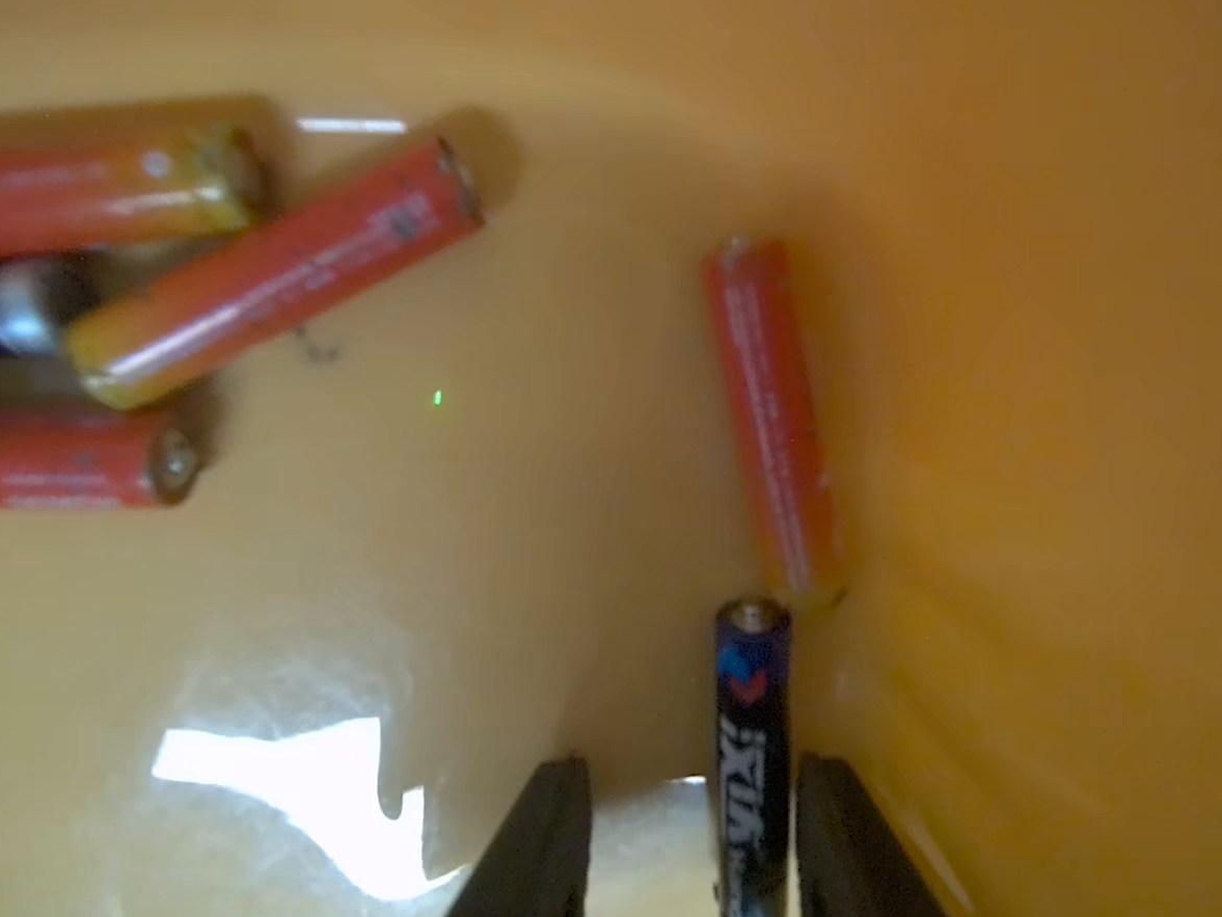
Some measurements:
- length (the batteries at column 275, row 276): 4.5 centimetres
- the batteries at column 275, row 276 depth value: 7.4 centimetres
- estimated 3D distance, the batteries at column 275, row 276 to the black battery at column 753, row 770: 7.8 centimetres
